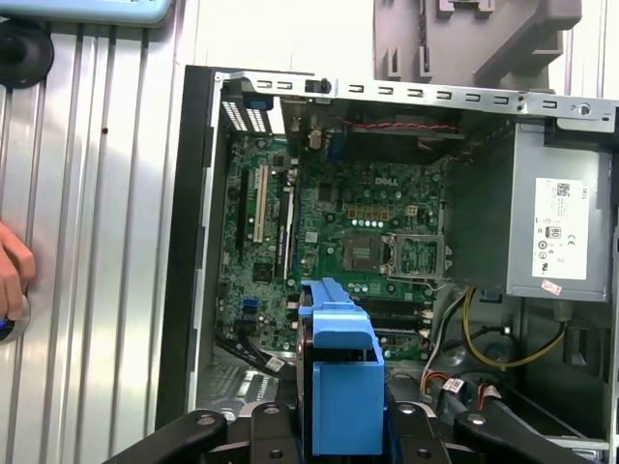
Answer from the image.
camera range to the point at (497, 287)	310 mm
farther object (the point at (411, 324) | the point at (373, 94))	The point at (411, 324)
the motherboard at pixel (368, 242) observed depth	435 mm
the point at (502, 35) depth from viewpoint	456 mm
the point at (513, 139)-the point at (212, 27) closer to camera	The point at (513, 139)
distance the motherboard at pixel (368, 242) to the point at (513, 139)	183 mm
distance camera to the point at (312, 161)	441 mm
